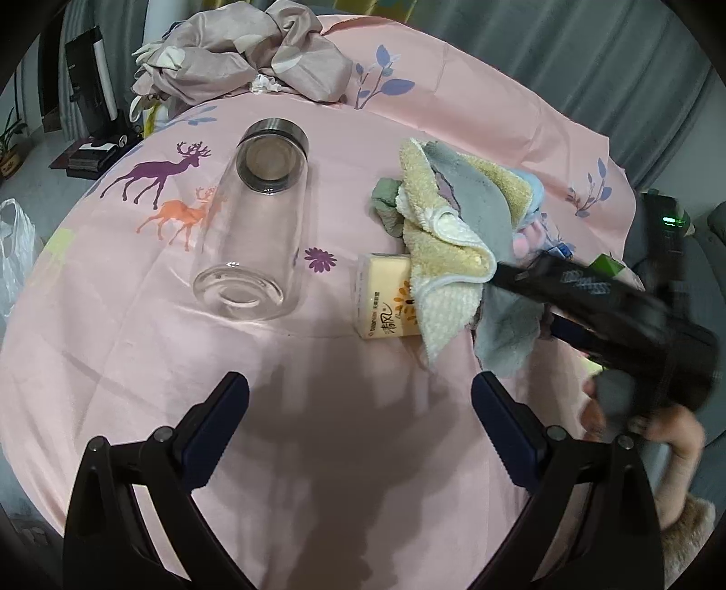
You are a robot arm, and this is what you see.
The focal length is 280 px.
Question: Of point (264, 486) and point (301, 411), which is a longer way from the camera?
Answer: point (301, 411)

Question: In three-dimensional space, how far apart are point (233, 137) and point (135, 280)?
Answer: 8.3 inches

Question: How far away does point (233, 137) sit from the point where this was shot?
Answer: 10.4 inches

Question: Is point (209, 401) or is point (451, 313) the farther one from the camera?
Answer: point (451, 313)

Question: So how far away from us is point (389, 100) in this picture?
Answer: 17.7 inches

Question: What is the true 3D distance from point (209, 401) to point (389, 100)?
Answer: 22.4 inches

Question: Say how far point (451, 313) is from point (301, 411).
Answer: 4.0 inches

